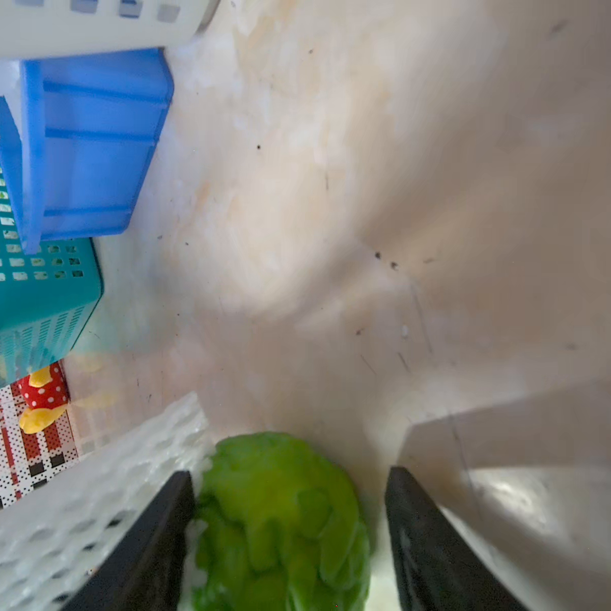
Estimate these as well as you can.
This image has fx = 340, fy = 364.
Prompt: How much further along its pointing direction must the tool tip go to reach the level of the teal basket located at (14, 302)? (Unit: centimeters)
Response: 16

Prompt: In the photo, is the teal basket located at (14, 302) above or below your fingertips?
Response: above

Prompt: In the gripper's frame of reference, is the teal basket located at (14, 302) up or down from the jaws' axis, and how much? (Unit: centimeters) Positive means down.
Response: 3

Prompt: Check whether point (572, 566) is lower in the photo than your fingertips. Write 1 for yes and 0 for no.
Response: 1

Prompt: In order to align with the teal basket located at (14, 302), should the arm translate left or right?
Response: left

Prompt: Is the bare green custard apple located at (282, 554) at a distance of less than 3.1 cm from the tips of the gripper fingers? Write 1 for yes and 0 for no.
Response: 1

